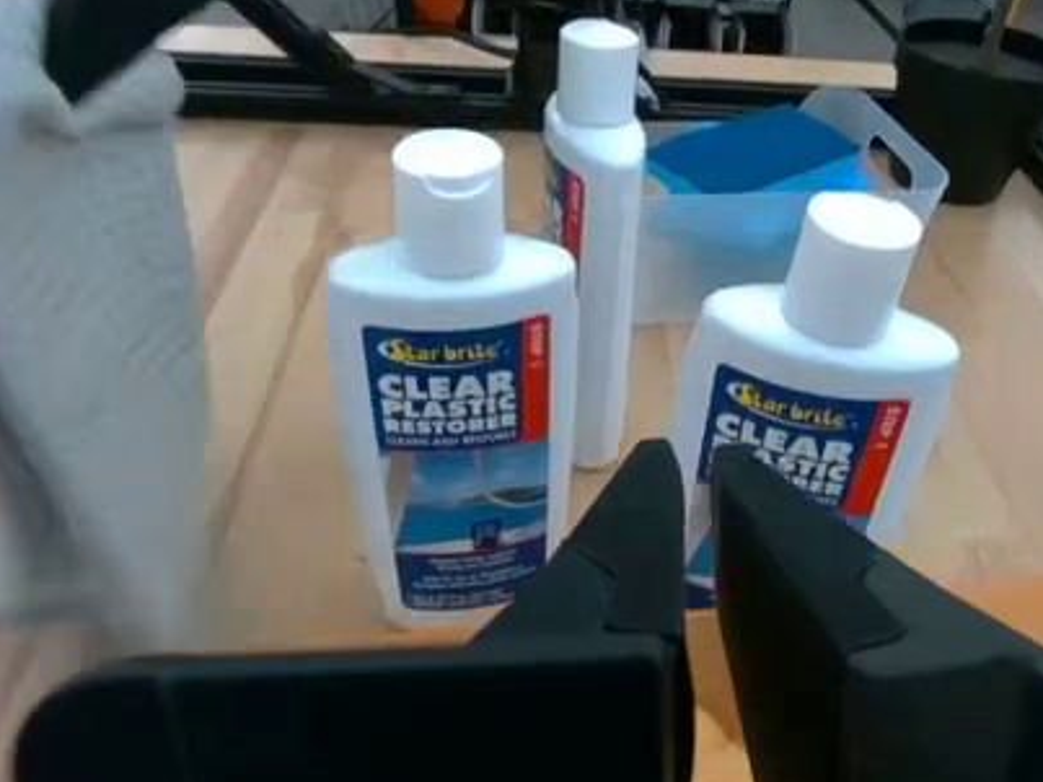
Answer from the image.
the white cap at 449,159, width
[1] 26mm
[2] 46mm

1

In the actual world, the grey cloth at 6,187 is how far from the white bottle at 454,299?
[1] 101mm
[2] 40mm
[3] 64mm

1

To pick up the white bottle at 454,299, how wide is it across?
[1] 67mm
[2] 43mm

1

the depth at the white bottle at 454,299?
[1] 110mm
[2] 401mm
[3] 210mm
[4] 57mm

3

